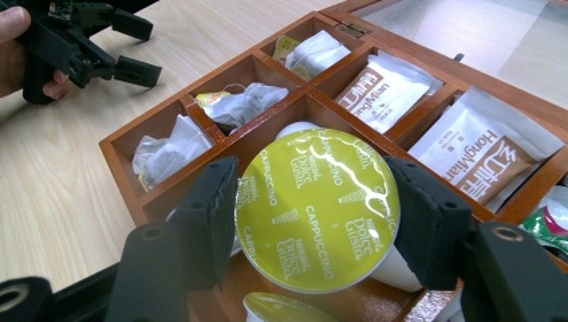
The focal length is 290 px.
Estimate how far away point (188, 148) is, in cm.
19.3
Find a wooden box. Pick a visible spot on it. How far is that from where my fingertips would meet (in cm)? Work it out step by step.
Where the fingertips would meet: pixel (306, 177), depth ≈ 11.2 cm
Wooden box: pixel (370, 302), depth ≈ 15.9 cm
Ahead = object depth - fingertip depth = 15.9 - 11.2 = 4.7 cm
Right of the fingertips ≈ 3.9 cm
Down from the fingertips ≈ 7.1 cm
Distance = √(ahead² + right² + down²) = √(4.7² + 3.9² + 7.1²) = 9.4 cm
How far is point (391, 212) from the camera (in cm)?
8.3
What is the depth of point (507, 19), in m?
0.265
